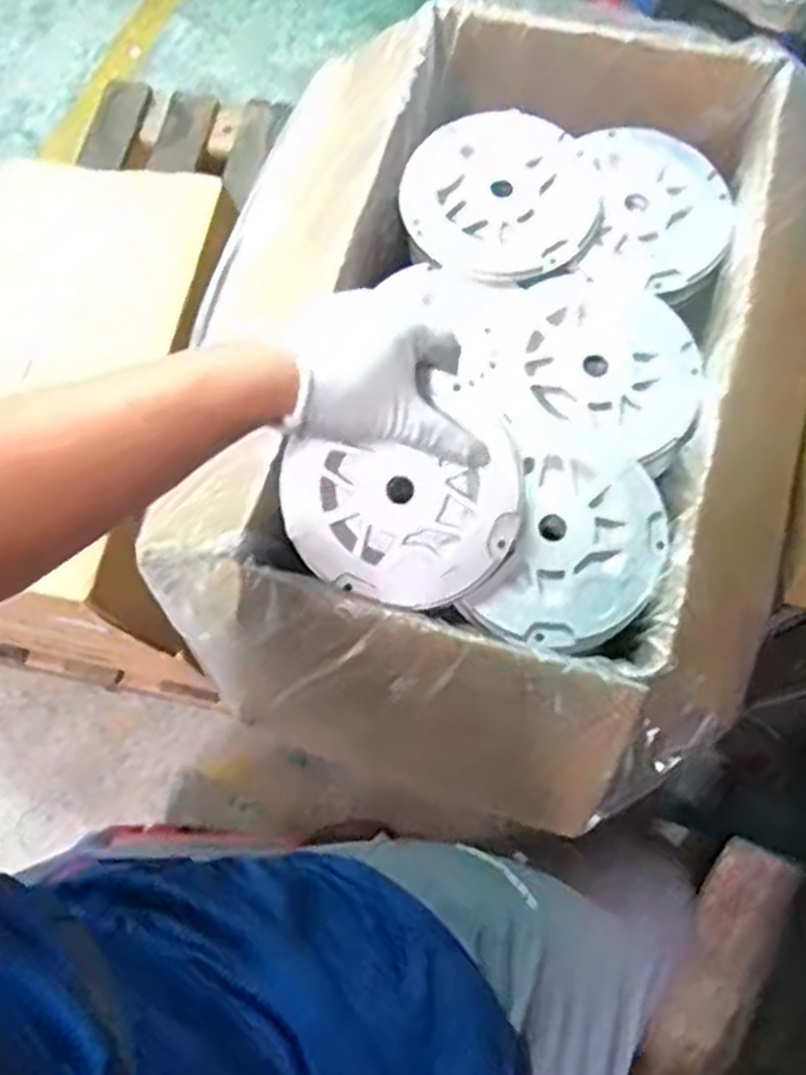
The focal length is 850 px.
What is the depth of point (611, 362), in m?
0.545
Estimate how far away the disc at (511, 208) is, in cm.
59.6
